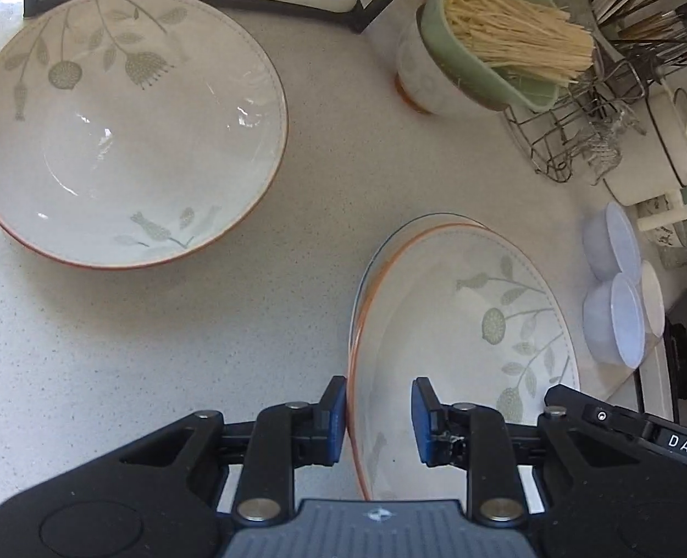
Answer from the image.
What distance is the point at (495,203) from the camera at?
A. 14.9 in
B. 24.3 in
A

which of the point at (608,280) and the point at (86,259) does the camera see from farther away
A. the point at (86,259)
B. the point at (608,280)
B

How far is the point at (78,349) from where the picture was taken?
A. 6.7 in
B. 4.7 in
A

Using depth, how far is the point at (495,203) from the point at (453,128)?
A. 1.7 in
B. 0.9 in
C. 3.3 in
C

